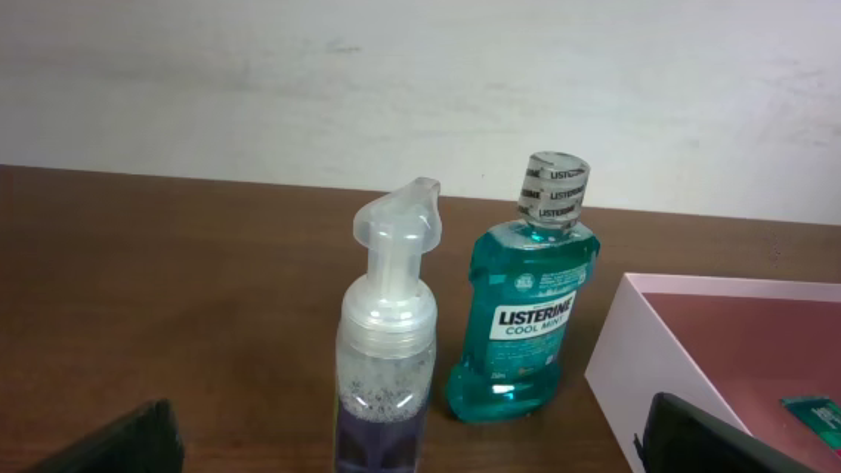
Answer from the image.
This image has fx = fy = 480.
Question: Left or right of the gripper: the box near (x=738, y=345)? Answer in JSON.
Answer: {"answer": "right"}

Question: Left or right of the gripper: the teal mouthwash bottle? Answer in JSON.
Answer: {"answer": "right"}

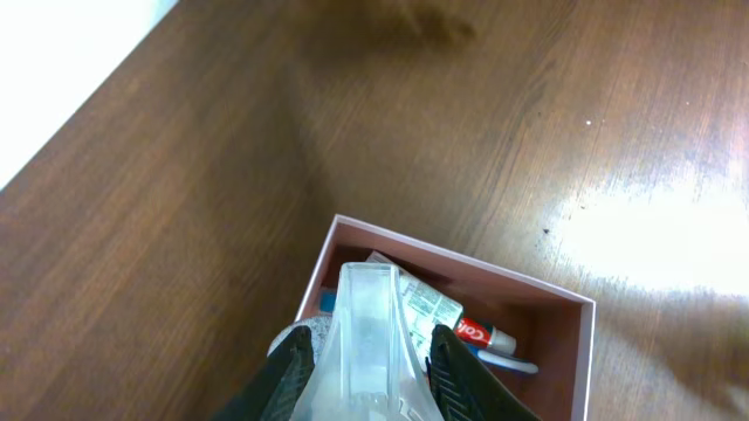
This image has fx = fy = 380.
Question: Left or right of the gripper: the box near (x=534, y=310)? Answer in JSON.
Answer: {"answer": "right"}

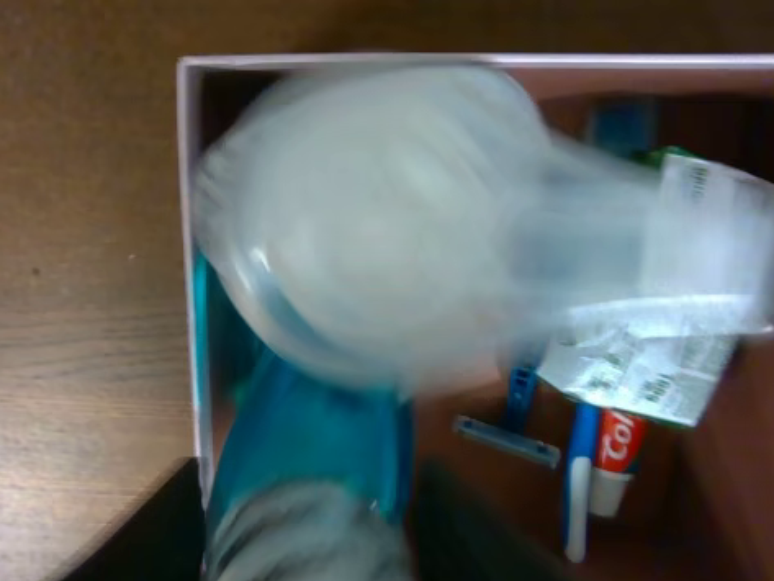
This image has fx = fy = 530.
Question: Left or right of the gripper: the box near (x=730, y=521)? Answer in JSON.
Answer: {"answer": "right"}

